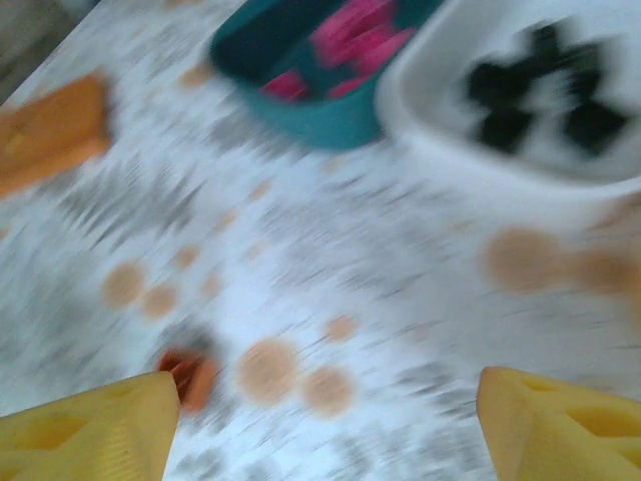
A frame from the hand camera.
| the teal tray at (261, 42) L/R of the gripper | left |
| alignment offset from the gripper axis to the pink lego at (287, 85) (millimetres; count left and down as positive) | [29, -50] |
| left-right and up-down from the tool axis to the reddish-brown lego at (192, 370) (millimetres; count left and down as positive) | [80, 101] |
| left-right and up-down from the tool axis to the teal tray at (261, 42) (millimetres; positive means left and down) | [55, -85] |
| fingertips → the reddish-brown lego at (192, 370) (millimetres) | 172 |
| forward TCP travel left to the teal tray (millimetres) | 331 |
